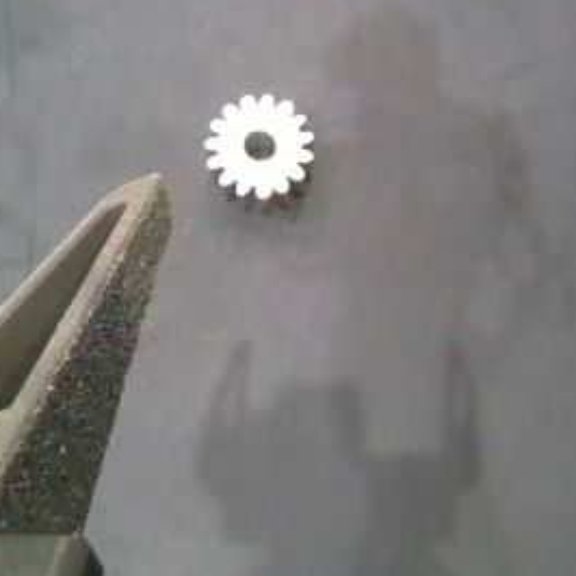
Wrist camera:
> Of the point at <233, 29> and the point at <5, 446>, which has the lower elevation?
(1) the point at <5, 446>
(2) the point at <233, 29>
(2) the point at <233, 29>
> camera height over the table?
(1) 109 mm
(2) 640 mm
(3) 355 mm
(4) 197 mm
(3) 355 mm
